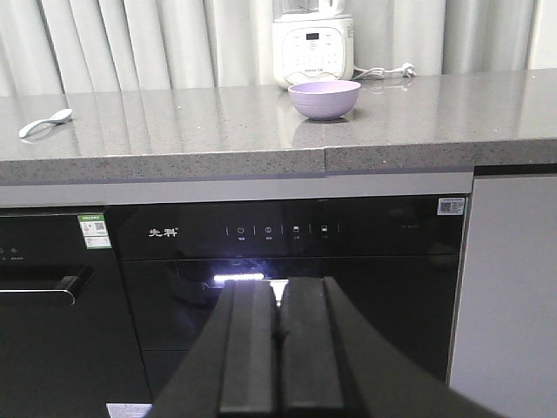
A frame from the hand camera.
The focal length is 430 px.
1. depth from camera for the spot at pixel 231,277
Looks like 77.9 cm.
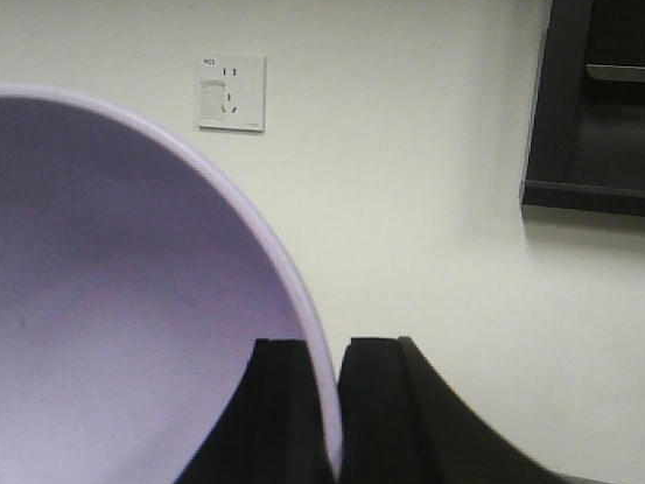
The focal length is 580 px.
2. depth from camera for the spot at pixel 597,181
Looks like 55.6 cm.
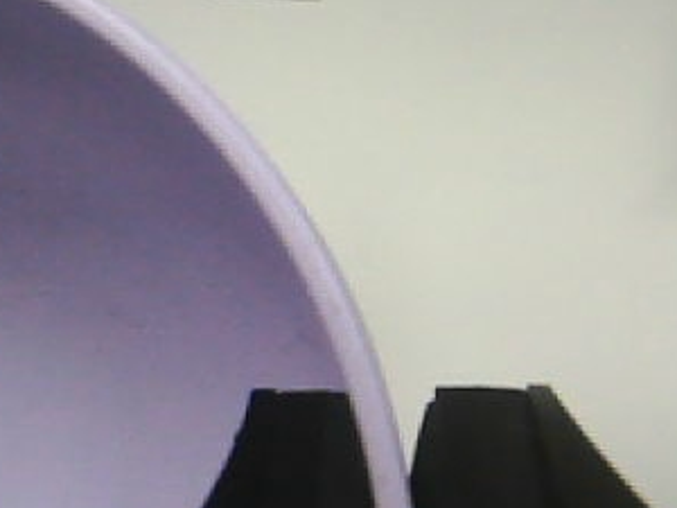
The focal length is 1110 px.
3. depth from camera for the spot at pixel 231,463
Looks like 10.1 cm.
